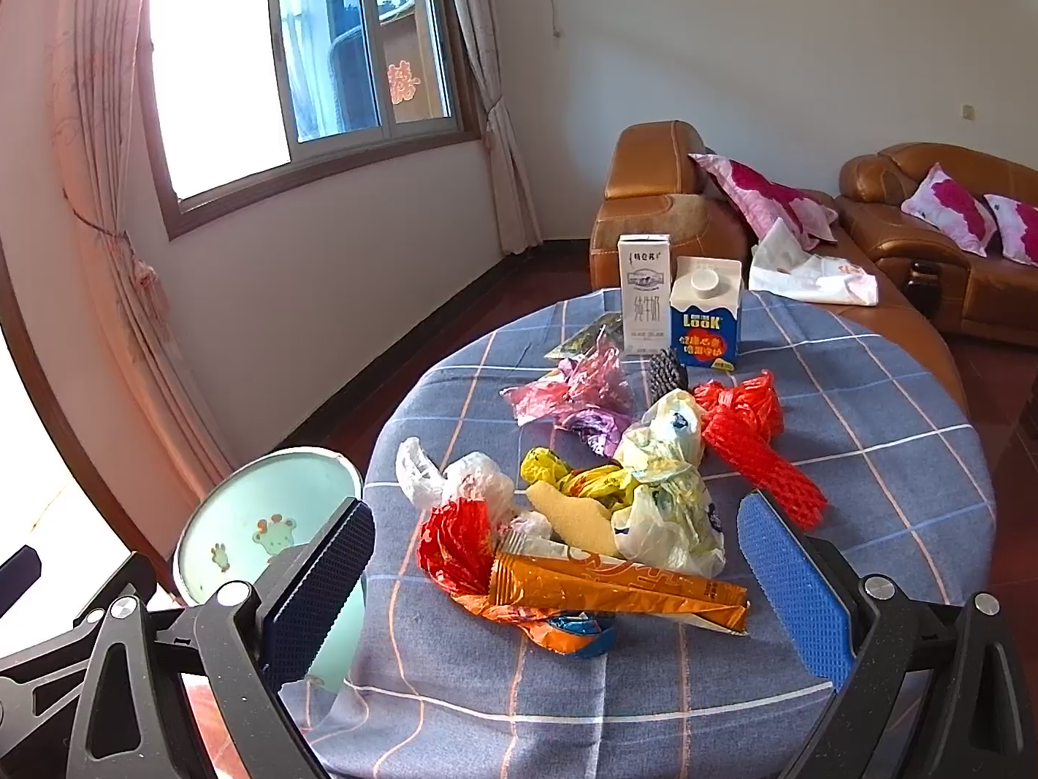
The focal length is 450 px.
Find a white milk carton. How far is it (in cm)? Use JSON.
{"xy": [644, 255], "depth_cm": 44.9}
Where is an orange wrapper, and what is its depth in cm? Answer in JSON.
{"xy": [575, 579], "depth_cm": 22.4}
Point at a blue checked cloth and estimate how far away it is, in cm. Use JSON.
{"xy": [457, 730], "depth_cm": 19.6}
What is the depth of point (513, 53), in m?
2.258
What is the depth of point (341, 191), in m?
1.475
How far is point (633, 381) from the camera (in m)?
0.463
